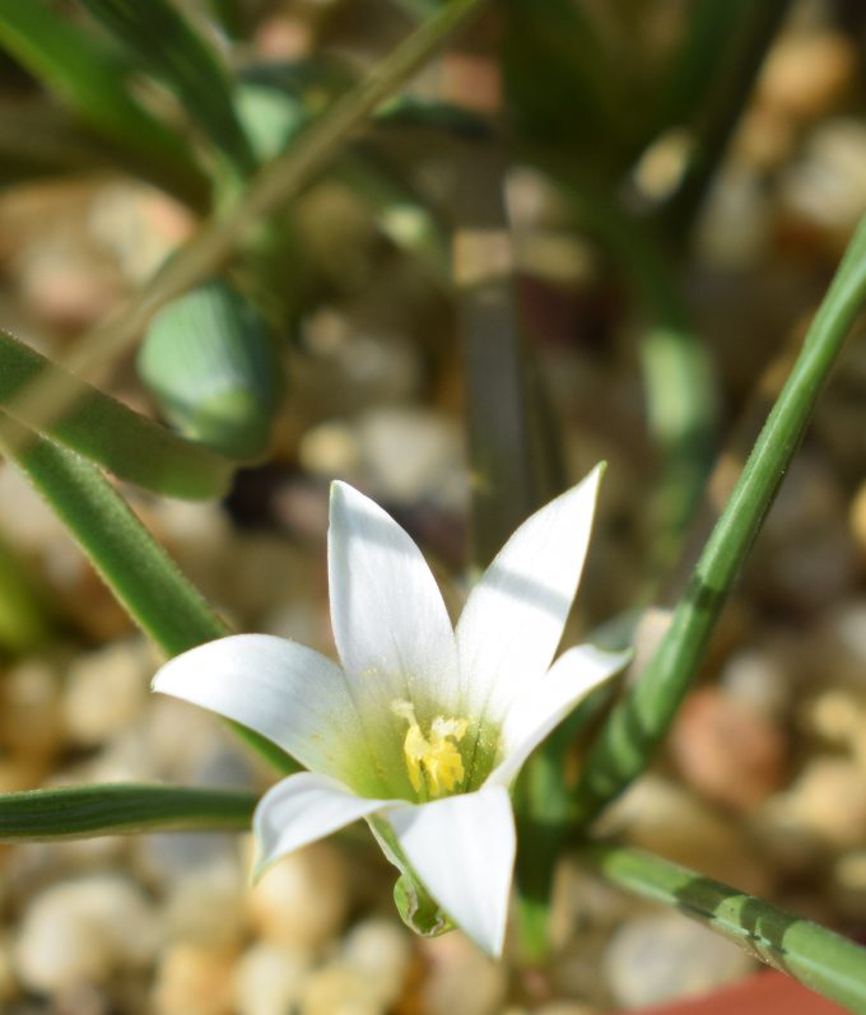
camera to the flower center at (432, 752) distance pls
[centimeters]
10.2 cm
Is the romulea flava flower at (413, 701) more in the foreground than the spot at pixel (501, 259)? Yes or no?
Yes
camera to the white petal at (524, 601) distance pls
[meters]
0.098 m
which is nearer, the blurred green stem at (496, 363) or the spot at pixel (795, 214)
The blurred green stem at (496, 363)
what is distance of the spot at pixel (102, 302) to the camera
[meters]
0.159 m
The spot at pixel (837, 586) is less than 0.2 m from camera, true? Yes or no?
Yes
